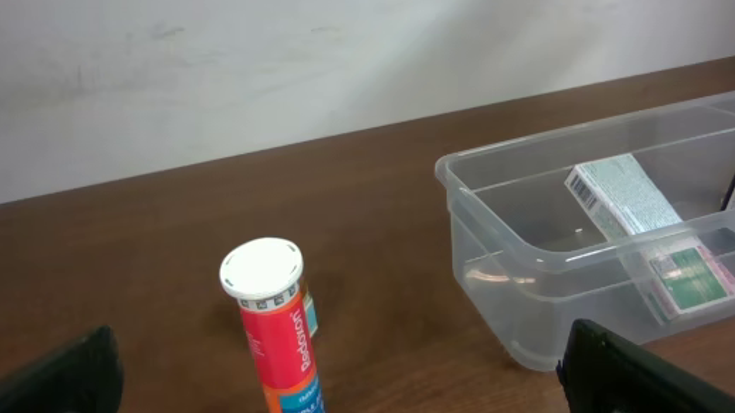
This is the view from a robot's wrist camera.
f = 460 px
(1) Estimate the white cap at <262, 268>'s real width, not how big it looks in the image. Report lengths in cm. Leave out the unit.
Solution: 3
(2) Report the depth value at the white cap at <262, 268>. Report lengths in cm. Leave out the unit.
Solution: 18
